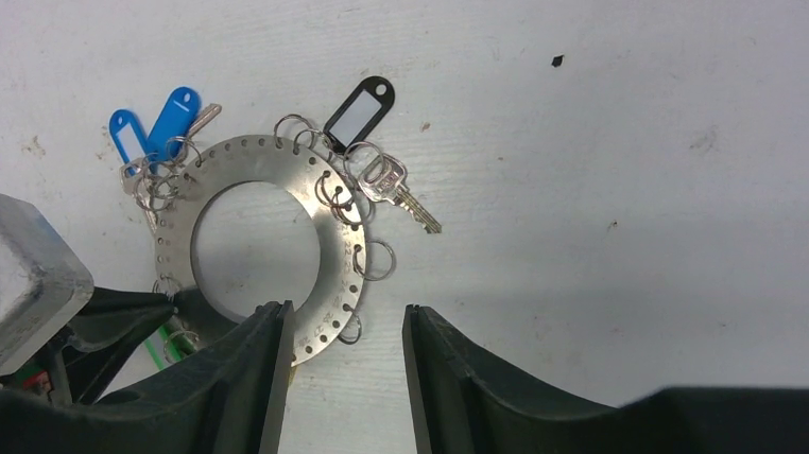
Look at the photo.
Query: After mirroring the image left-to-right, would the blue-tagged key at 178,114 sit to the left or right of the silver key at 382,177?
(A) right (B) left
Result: (A) right
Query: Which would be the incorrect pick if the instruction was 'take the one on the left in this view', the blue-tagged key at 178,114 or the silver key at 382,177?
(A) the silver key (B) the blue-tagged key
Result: (A) the silver key
